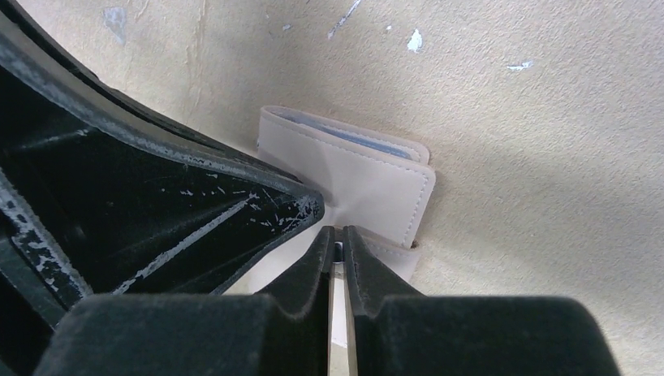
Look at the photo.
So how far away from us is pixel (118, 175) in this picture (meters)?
0.087 m
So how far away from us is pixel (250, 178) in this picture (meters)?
0.112 m
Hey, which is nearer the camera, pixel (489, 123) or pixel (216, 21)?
Pixel (489, 123)
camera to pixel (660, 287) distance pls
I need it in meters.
0.124 m
